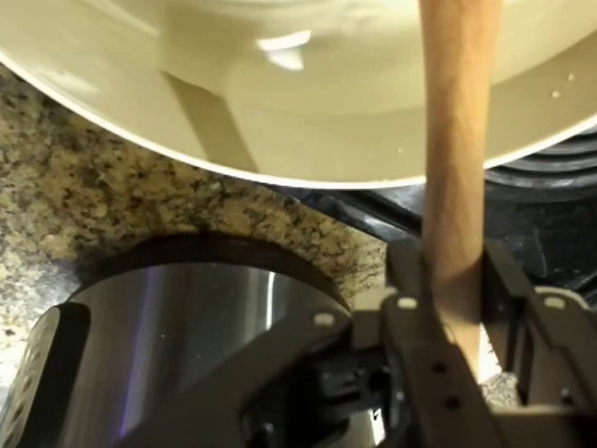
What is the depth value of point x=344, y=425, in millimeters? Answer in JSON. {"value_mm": 126}
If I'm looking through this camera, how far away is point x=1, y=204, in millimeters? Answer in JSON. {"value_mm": 401}
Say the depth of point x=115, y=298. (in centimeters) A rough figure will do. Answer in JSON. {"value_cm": 38}
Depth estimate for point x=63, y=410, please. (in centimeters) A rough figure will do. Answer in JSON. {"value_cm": 33}
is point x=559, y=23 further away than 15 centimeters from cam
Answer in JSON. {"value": true}
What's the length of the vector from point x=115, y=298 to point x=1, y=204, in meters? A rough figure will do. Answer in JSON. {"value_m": 0.10}
